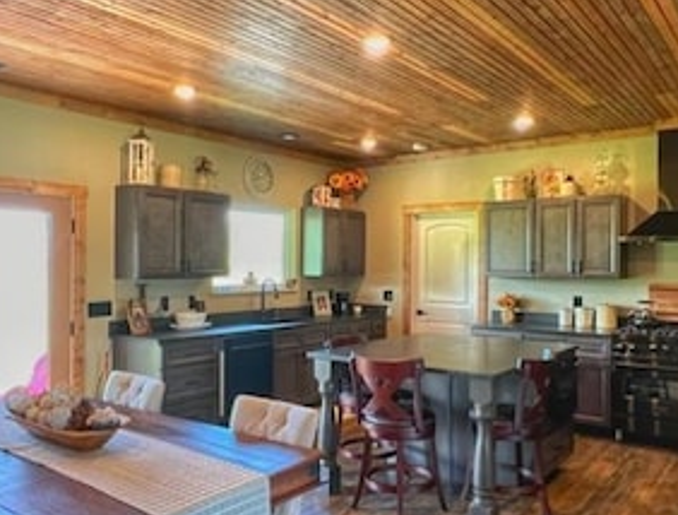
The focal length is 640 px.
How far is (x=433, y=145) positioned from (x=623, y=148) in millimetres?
1875

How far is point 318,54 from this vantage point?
12.5 feet

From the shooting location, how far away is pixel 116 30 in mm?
3482

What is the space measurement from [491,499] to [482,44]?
2565mm

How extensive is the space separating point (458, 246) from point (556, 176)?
1.40m

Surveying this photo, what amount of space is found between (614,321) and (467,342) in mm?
1754

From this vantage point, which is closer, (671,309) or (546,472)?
(546,472)

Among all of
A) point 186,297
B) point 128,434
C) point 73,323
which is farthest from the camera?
point 186,297

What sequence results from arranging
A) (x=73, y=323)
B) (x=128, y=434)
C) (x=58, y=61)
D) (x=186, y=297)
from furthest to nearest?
(x=186, y=297), (x=73, y=323), (x=58, y=61), (x=128, y=434)

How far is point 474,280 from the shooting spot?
6.87m

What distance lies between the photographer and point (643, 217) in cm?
585

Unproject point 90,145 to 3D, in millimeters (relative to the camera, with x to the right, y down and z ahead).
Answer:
(-1968, -889, 5140)

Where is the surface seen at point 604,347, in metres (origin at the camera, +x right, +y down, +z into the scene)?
(2.27, 0.77, 5.36)

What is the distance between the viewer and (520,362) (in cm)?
377

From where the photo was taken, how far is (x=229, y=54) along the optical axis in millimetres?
3826

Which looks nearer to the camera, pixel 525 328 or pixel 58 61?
pixel 58 61

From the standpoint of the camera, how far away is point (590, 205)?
18.9 feet

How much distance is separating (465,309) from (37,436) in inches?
198

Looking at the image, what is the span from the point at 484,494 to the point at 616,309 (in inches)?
120

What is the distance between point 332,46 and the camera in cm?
369

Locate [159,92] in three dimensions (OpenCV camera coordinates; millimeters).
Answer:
(-1314, -1217, 4760)

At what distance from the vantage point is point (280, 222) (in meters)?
6.99

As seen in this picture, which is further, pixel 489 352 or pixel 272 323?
pixel 272 323
